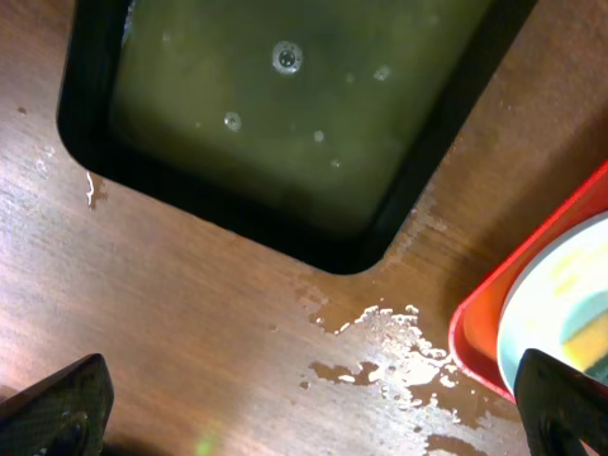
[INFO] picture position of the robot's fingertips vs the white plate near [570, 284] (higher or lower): Lower
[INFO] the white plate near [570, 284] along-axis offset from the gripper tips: 16.0 centimeters
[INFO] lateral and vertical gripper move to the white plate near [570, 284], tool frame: 17.1 centimeters right, 8.2 centimeters down
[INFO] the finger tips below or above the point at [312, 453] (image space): Above
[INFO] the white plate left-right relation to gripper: Right
